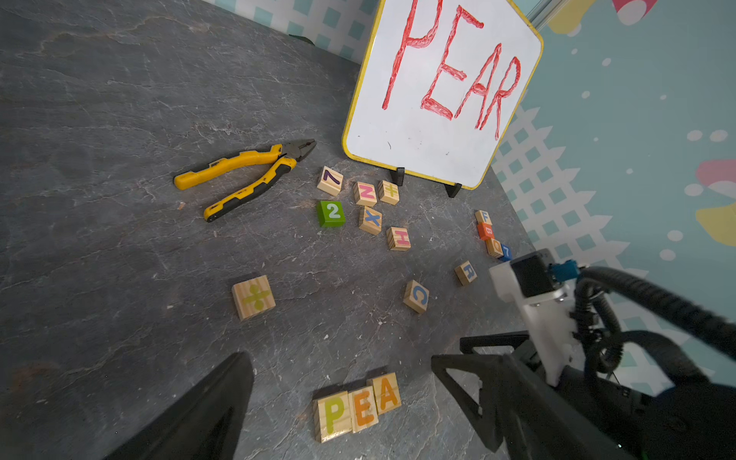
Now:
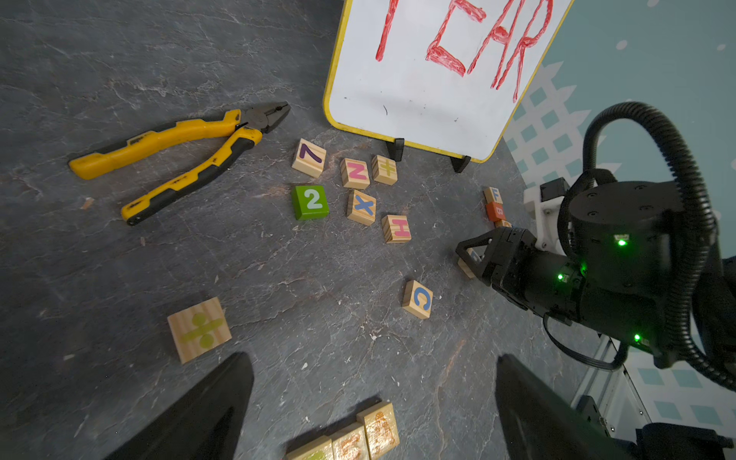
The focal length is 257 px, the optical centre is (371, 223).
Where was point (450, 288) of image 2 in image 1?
[444, 291]
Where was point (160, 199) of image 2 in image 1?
[228, 205]
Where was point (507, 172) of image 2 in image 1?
[497, 199]
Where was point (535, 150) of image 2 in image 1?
[522, 181]
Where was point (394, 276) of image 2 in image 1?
[397, 276]
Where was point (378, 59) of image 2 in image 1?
[384, 108]
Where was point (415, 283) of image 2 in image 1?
[414, 282]
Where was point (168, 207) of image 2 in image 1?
[232, 211]
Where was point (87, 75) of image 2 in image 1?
[181, 120]
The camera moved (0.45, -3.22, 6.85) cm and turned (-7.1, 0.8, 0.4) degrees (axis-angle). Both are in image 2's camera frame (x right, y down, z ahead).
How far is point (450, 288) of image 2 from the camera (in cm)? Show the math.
Match in image 1: (444, 291)
Lens distortion: small
Without the rotation = (444, 291) rotated by (7.1, -0.8, -0.4) degrees = (439, 257)
Parallax in y = 257 − 288 = -31 px
Pixels from centre = 257 − 223 = 34 px
Depth = (focal length × move down − pixels from centre × move ahead) ÷ parallax = (257 × (-3.22) − 34 × 6.85) ÷ (-31) = (-827.54 − 232.9) ÷ (-31) = -1060.44 ÷ (-31) = 34.2 cm
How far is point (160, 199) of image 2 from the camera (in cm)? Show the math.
Match in image 1: (228, 205)
Lens distortion: small
Without the rotation = (228, 205) rotated by (7.1, -0.8, -0.4) degrees = (221, 173)
Parallax in x = 221 − 160 = 61 px
Pixels from centre = 221 − 371 = -150 px
Depth = (focal length × move right − pixels from centre × move ahead) ÷ parallax = (257 × 0.45 − (-150) × 6.85) ÷ 61 = (115.65 − (-1027.5)) ÷ 61 = 1143.15 ÷ 61 = 18.7 cm
